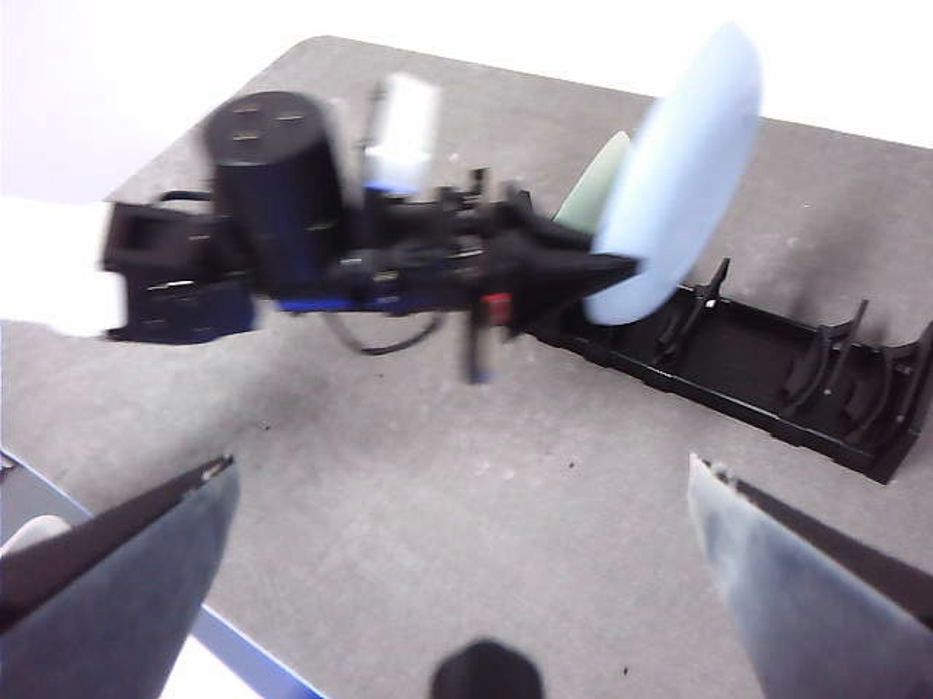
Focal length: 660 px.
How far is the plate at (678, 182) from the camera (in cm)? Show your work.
Real size ≈ 19.4 cm
Edges: (608, 325), (744, 31)
Size in the image = √((744 - 608)² + (325 - 31)²) = 324 px
Distance = focal length × real size / size in the image = 660 × 19.4 / 324 = 39.5 cm
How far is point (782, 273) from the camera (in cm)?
65.1
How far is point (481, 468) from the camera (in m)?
0.581
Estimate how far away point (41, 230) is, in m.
0.337
